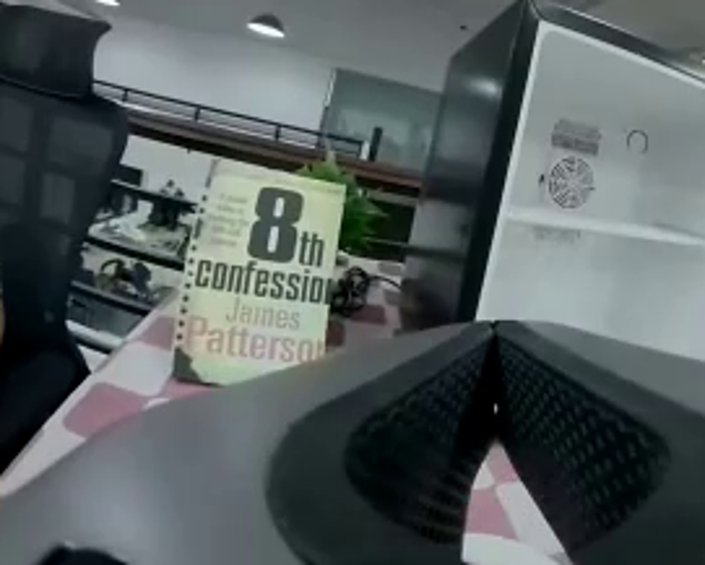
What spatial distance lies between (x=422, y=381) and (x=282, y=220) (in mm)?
423

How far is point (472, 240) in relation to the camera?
1.159ft

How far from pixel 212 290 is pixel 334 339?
22.4cm

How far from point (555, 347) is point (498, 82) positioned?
1.026 feet

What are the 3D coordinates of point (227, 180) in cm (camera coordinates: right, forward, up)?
(-15.2, 48.3, 11.2)

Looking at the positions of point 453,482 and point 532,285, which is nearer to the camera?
point 453,482

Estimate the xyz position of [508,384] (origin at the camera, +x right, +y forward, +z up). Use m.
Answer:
(0.041, 0.108, -0.030)

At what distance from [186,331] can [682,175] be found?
716 mm

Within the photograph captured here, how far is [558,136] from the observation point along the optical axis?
1.659 ft

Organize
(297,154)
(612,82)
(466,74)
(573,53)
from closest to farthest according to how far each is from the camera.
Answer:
(573,53) → (612,82) → (466,74) → (297,154)

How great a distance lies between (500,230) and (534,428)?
275 millimetres

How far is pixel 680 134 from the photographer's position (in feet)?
1.451

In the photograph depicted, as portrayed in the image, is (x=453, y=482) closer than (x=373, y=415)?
No

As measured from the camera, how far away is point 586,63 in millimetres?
327

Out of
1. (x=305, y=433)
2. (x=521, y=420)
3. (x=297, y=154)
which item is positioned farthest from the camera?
(x=297, y=154)

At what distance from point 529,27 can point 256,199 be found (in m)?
0.365

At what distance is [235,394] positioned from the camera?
0.089 meters

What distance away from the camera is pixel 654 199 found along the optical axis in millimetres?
520

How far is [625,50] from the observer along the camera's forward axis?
27.8 centimetres

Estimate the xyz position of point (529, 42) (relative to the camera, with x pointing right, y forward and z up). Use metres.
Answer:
(0.151, 0.283, 0.211)

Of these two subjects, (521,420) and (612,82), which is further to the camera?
(612,82)

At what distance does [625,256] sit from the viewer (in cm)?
57.9

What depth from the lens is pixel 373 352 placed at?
0.105 m
